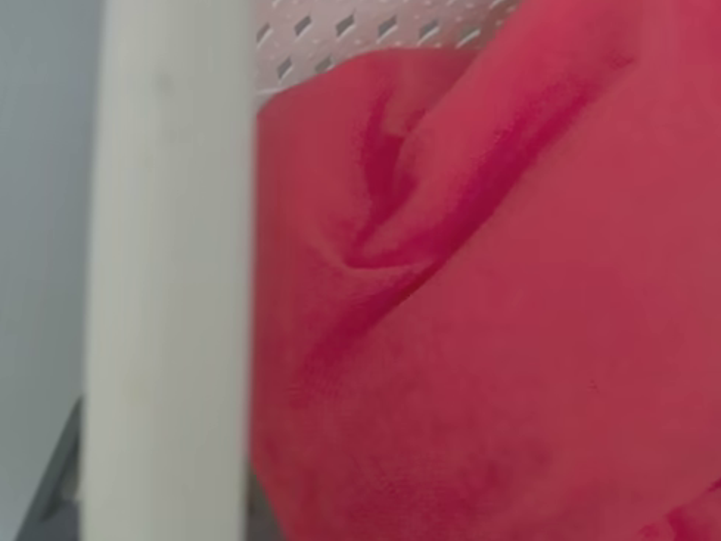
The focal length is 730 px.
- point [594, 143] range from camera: 156 millimeters
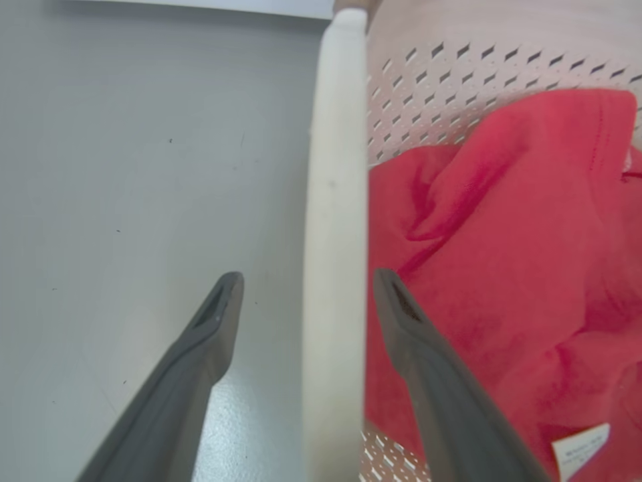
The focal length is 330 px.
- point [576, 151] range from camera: 151 millimeters
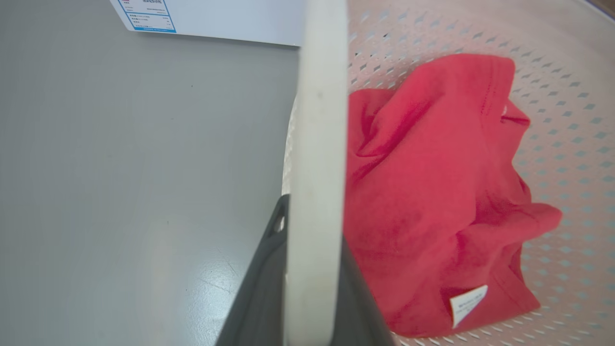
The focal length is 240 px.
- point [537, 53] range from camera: 158 millimeters
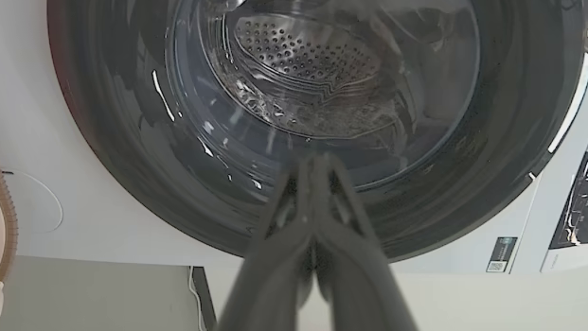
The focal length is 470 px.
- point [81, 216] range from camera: 611 millimeters
